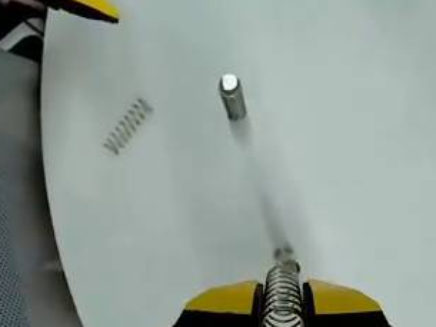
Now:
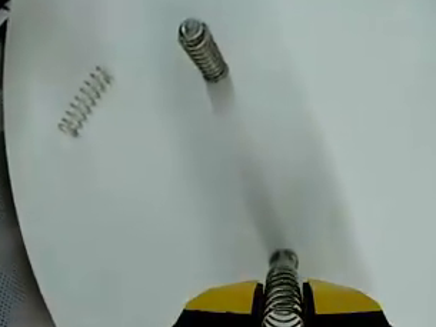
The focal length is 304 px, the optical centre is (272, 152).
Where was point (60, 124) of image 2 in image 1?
[105, 144]
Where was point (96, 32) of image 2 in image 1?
[136, 69]
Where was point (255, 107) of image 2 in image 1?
[269, 144]
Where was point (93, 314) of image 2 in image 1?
[117, 308]
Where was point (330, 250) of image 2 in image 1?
[323, 258]
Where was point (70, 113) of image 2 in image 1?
[114, 135]
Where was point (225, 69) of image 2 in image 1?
[246, 110]
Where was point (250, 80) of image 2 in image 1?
[266, 123]
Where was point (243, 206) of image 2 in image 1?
[256, 220]
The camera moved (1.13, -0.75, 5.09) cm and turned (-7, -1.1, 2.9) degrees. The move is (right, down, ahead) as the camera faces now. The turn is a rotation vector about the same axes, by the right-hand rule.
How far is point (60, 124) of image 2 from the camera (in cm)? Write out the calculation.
Same point in image 1: (105, 144)
Lens distortion: too large to triangulate
Depth by eye ≈ 18.3 cm
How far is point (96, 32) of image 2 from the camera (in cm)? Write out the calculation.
Same point in image 1: (136, 69)
Lens distortion: too large to triangulate
Depth by eye ≈ 19.1 cm
